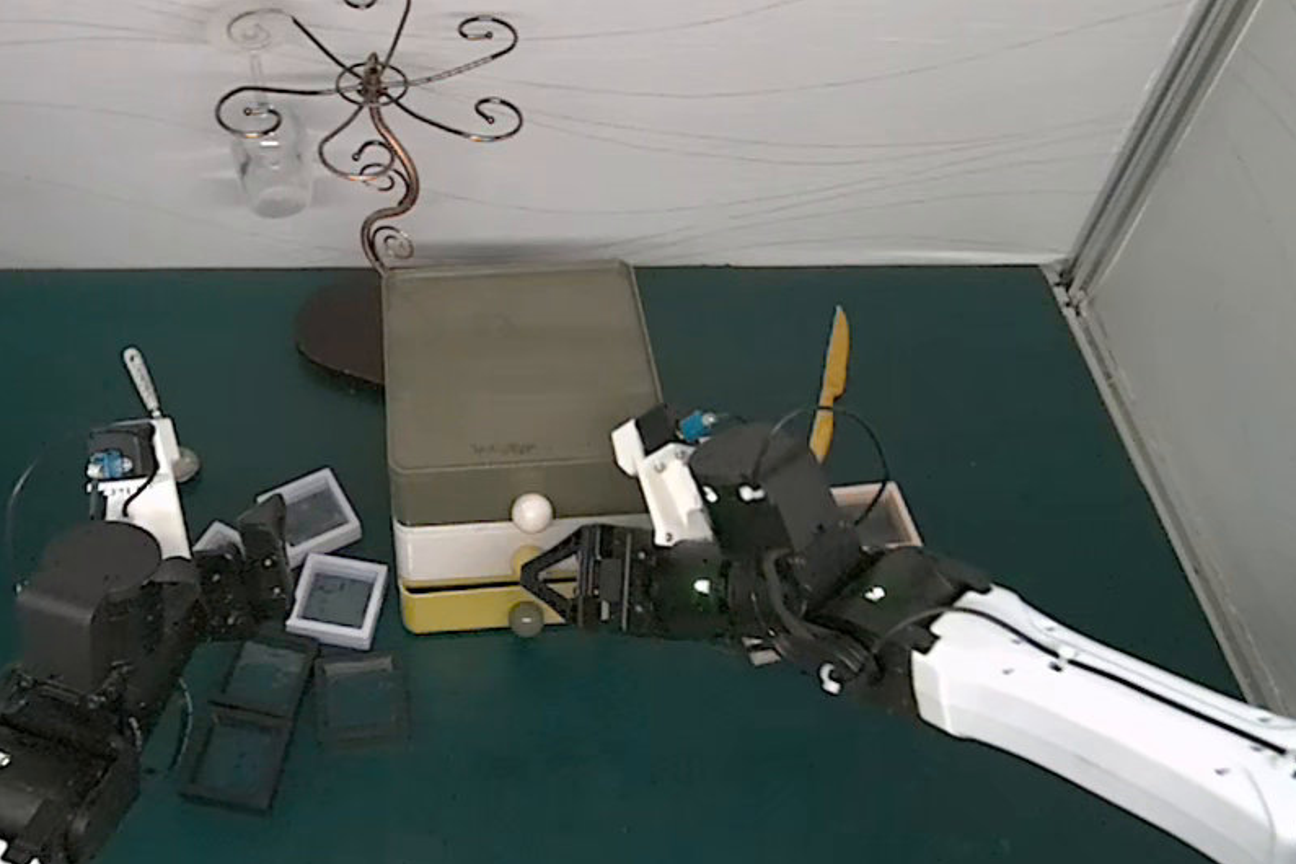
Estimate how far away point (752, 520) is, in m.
0.643
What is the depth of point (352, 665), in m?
0.948
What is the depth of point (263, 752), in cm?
90.0
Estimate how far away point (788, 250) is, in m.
1.220
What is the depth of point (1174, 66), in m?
1.073
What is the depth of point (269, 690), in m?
0.942
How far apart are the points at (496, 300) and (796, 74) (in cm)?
38.8
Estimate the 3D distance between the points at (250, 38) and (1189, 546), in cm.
94.2
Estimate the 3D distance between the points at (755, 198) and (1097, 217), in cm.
34.7
